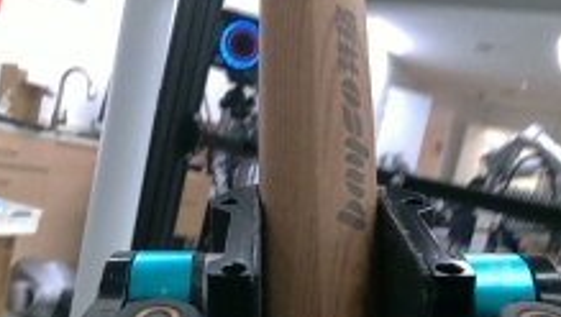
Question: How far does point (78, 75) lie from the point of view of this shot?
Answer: around 3.52 meters

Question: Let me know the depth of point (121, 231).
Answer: around 0.23 meters

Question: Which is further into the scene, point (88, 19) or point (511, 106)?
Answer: point (511, 106)

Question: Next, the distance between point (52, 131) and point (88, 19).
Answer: around 0.93 meters

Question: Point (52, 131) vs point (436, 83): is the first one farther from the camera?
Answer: no

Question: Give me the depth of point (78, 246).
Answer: around 3.10 meters

